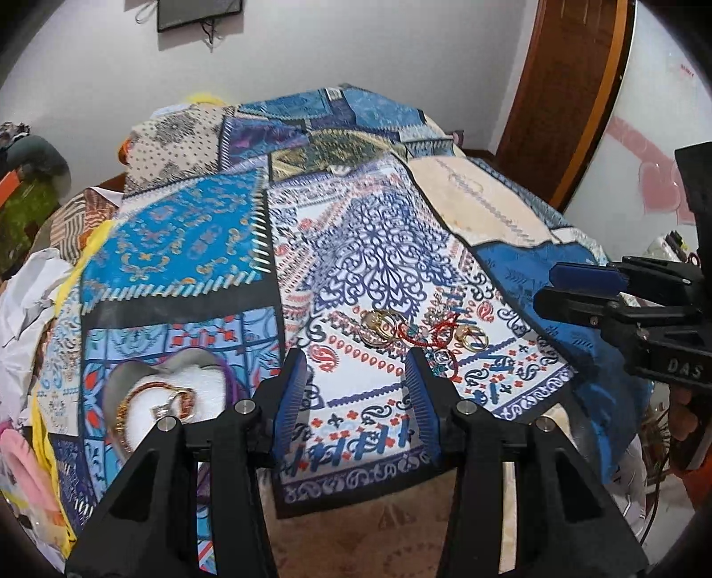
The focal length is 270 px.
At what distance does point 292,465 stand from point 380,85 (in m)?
1.703

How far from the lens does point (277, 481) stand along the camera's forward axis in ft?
0.318

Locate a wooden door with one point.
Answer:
(561,89)

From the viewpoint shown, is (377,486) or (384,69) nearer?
(377,486)

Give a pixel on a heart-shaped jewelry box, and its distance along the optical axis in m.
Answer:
(174, 391), 0.131 m

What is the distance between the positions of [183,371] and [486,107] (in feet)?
7.557

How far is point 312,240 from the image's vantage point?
247 millimetres

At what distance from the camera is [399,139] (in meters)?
0.541

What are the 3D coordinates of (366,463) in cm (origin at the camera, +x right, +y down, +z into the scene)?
(0.4, 7.6, 10.0)

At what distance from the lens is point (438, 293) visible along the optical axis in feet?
0.574

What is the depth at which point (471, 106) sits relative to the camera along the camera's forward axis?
1.547m

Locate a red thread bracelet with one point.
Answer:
[423, 336]

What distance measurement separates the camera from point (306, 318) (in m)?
0.163

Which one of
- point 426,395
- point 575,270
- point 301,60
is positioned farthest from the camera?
point 301,60

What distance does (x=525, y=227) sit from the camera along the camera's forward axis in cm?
26.8

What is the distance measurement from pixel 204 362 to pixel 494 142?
8.062ft

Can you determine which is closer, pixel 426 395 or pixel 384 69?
pixel 426 395

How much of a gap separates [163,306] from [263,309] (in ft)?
0.302

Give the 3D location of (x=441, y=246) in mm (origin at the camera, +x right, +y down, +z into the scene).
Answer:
(68, -32, 209)

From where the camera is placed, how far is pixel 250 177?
1.208ft
